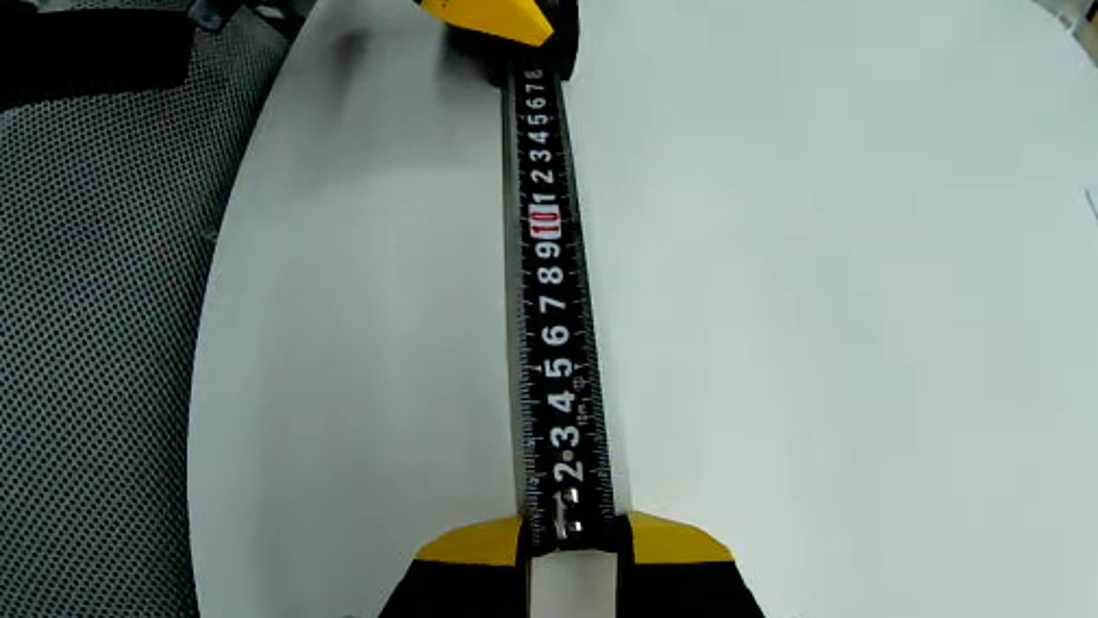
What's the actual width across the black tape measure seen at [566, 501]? About 21 millimetres
